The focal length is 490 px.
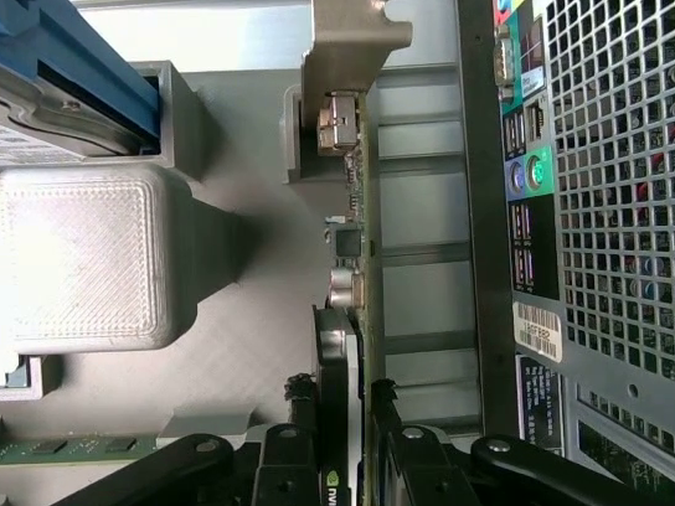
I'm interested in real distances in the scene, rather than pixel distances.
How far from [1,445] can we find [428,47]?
0.25m

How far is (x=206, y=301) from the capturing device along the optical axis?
0.21 metres

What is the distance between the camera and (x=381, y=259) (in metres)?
0.22

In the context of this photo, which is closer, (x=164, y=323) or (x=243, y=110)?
(x=164, y=323)

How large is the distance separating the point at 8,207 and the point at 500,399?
7.69 inches

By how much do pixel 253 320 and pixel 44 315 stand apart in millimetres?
144

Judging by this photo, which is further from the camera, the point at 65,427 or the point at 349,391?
the point at 65,427

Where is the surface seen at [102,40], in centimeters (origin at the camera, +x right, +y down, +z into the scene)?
(-6.0, -5.4, 12.1)

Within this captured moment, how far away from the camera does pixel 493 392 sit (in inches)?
8.24

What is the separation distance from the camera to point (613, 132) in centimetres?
13.6

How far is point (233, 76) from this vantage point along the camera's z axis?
20.9cm

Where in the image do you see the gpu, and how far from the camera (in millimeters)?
[356, 246], 143 millimeters

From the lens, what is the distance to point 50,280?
0.07 meters

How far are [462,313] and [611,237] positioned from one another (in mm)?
89

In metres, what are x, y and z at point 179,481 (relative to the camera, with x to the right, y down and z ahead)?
(-0.029, 0.041, 0.087)

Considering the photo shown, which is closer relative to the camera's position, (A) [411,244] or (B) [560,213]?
(B) [560,213]

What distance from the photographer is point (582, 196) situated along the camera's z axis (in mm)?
153

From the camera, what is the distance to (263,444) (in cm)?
10.1
